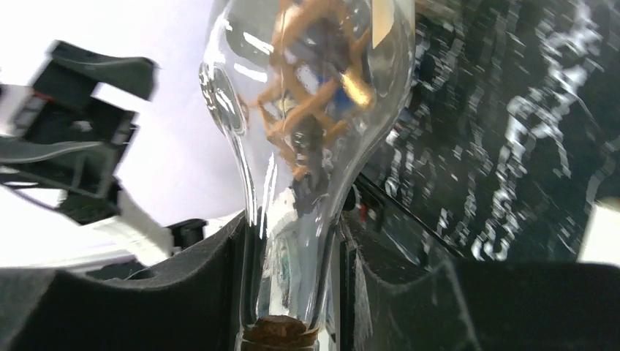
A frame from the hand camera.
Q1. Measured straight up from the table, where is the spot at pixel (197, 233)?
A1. Approximately 34.3 centimeters

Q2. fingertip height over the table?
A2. Approximately 28.5 centimeters

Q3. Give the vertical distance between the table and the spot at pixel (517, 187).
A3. Approximately 0.0 centimeters

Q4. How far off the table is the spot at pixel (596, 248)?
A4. Approximately 3.4 centimeters

